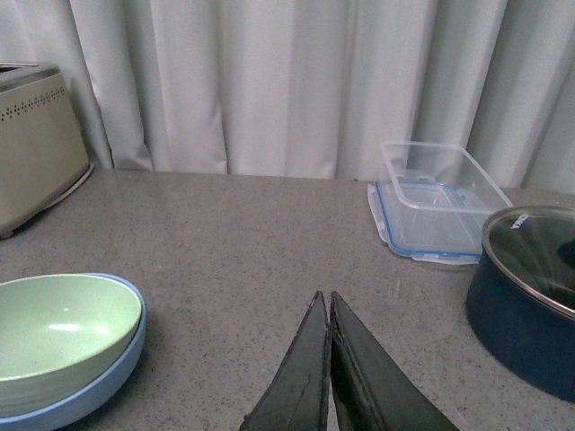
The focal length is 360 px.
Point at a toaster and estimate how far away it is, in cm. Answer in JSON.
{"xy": [42, 152], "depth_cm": 52.6}
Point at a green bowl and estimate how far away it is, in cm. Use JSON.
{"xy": [66, 323], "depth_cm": 32.9}
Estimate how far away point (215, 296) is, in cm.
39.0
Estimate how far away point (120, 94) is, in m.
0.578
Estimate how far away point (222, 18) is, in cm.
52.6
